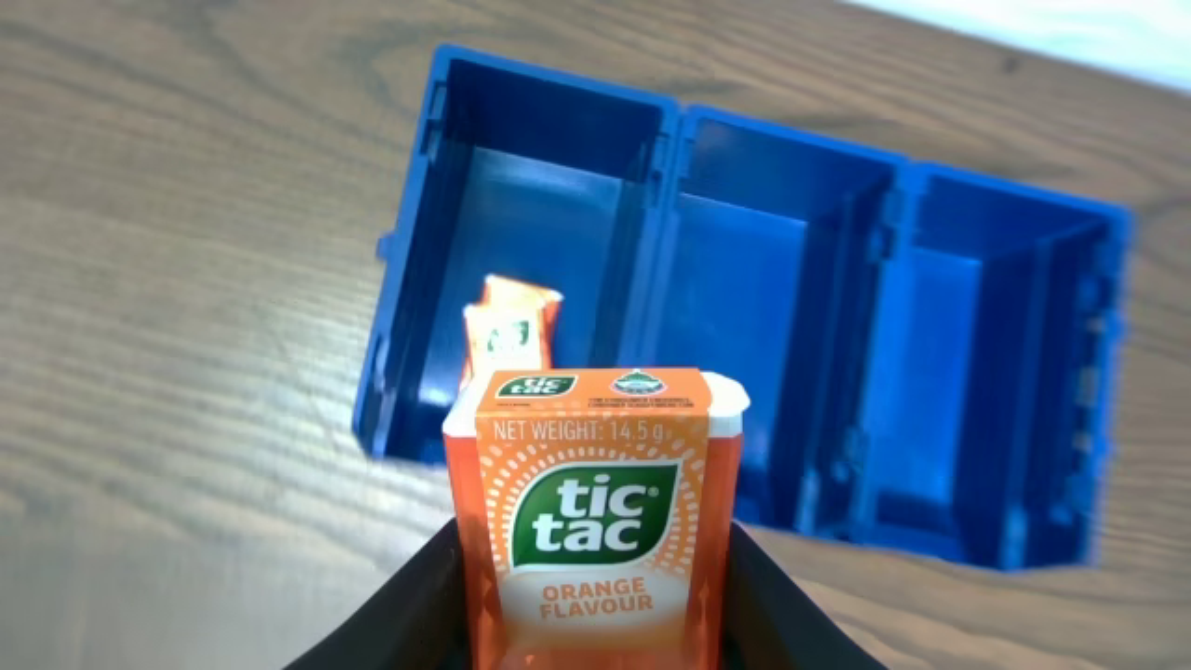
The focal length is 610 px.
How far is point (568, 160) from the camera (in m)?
0.311
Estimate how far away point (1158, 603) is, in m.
0.330
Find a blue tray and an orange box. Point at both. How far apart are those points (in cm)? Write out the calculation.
Blue tray: pixel (883, 285), depth: about 24.5 cm
Orange box: pixel (592, 453), depth: about 7.3 cm
Gap across the image: about 12.6 cm
Depth gap = 24.5 - 7.3 = 17.2 cm
Total distance = sqrt(gap across the image^2 + depth gap^2) = sqrt(12.6^2 + 17.2^2) = 21.3 cm
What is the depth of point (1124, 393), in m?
0.340
